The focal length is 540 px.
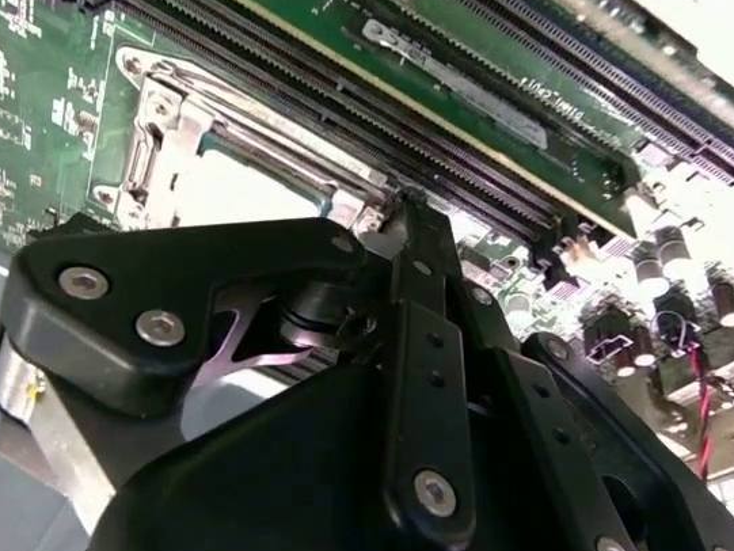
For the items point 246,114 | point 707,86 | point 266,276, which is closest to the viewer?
point 266,276

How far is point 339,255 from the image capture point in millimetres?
112

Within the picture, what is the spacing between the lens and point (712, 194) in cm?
14.1

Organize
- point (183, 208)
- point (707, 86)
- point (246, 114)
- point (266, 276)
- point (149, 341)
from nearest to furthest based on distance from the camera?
1. point (149, 341)
2. point (266, 276)
3. point (707, 86)
4. point (246, 114)
5. point (183, 208)

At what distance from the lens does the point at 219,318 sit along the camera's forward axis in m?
0.096

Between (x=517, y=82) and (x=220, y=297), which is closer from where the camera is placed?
(x=220, y=297)

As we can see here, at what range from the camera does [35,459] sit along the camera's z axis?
0.082 metres

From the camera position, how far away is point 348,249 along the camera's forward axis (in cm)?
11.6

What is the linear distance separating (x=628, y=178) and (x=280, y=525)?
0.371ft

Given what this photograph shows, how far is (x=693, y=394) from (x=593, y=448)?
9.5 cm

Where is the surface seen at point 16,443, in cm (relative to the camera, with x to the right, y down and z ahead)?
(-5.3, 2.5, 8.2)

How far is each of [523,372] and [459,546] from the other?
41mm

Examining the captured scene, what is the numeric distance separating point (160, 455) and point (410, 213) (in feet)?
0.319

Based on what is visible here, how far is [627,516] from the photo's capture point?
0.092 m

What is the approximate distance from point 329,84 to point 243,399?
6.18 inches

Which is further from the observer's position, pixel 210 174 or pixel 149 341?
pixel 210 174

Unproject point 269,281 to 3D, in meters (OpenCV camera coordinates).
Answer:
(-0.017, 0.001, 0.096)

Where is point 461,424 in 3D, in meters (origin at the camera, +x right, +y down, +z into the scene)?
(0.013, 0.021, 0.076)

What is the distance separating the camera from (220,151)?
157 mm

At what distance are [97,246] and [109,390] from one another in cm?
2.3

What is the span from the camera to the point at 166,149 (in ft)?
0.528

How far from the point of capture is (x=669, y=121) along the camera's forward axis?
0.121 m

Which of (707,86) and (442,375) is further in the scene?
(707,86)
